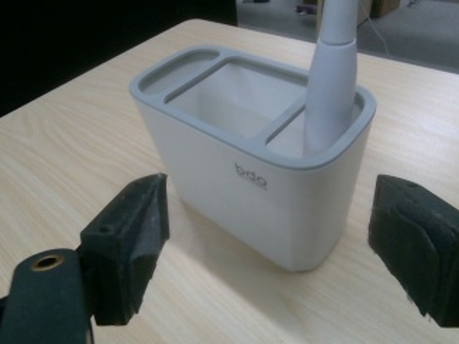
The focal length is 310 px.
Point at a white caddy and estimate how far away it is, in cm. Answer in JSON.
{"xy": [253, 164], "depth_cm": 15.2}
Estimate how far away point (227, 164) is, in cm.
16.9
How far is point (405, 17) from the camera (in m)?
1.97
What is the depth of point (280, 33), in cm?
200.9
